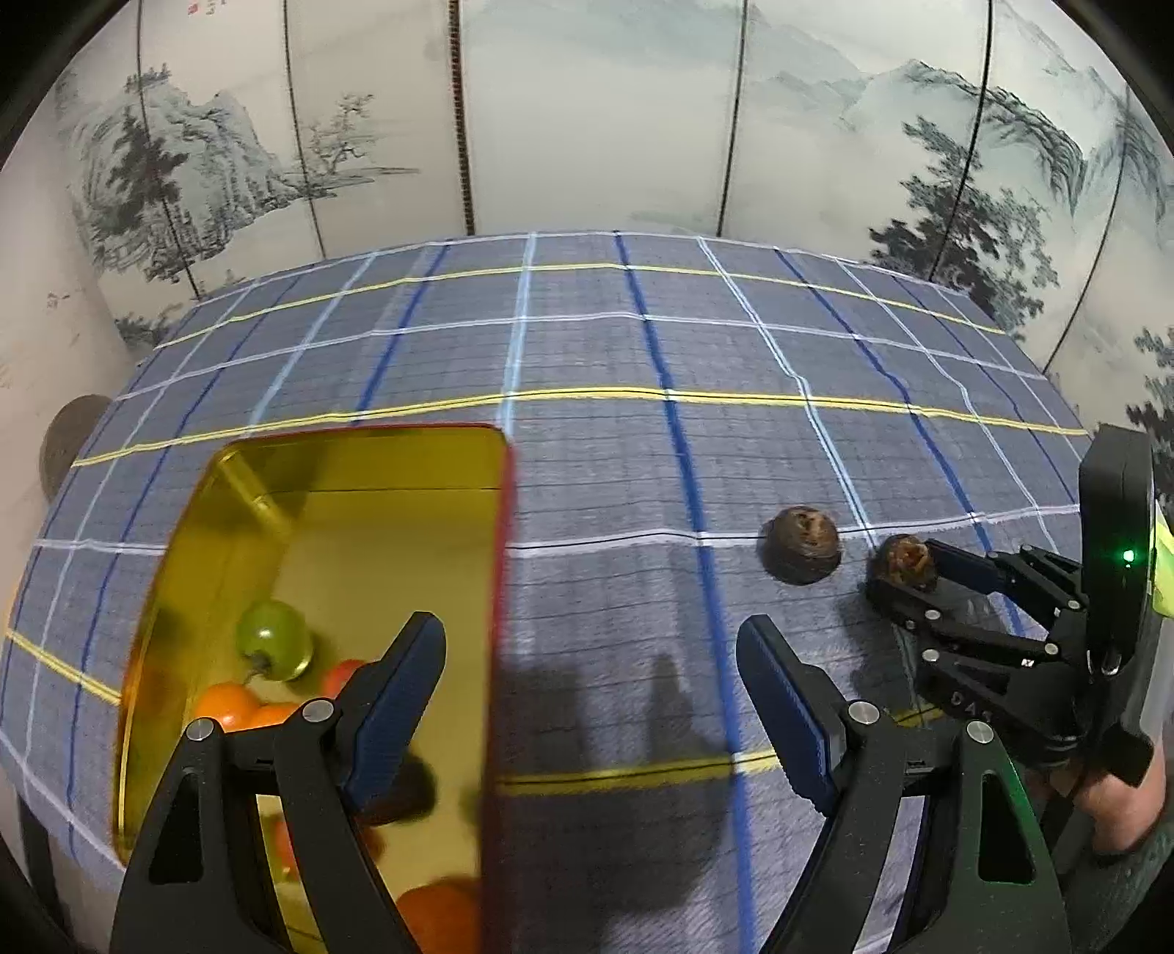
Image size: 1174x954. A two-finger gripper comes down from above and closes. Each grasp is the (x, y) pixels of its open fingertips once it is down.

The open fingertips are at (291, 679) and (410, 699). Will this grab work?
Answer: No

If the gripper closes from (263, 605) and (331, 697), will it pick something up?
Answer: Yes

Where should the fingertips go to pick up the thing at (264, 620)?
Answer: [[260, 702], [316, 600]]

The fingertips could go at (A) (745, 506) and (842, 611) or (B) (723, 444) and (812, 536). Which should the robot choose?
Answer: A

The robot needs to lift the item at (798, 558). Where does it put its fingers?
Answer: [[752, 515], [846, 587]]

